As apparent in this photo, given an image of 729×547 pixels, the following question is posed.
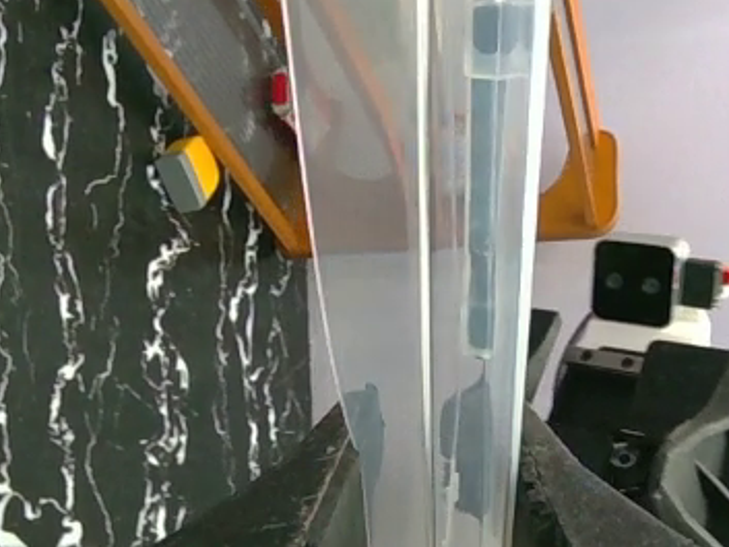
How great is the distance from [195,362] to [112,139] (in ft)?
0.572

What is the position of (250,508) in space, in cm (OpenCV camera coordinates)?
(-1.3, 2.7, 9.2)

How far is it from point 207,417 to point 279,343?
0.134 metres

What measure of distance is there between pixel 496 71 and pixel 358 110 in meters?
0.017

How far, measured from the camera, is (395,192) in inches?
3.87

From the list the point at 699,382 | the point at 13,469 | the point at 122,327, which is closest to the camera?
the point at 699,382

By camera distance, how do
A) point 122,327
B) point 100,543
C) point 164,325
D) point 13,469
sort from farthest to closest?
1. point 164,325
2. point 122,327
3. point 100,543
4. point 13,469

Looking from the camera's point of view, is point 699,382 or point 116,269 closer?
point 699,382

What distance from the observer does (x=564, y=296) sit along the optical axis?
76.5cm

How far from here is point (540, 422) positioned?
0.126 meters

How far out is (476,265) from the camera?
100mm

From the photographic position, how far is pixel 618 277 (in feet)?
1.251

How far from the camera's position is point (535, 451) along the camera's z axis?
11.0 centimetres

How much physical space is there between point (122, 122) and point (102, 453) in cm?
22.0

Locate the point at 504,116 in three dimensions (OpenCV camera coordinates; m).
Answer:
(0.016, -0.018, 0.093)

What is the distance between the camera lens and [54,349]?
1.626ft

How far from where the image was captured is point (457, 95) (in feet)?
0.303

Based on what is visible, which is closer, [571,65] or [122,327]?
[122,327]

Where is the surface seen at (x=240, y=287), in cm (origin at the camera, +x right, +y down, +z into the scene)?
(-10.3, 1.3, 69.7)

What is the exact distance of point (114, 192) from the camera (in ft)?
1.828

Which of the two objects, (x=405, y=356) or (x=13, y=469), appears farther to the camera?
(x=13, y=469)

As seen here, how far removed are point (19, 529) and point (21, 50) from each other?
0.271m

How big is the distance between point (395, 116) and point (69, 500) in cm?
46.6
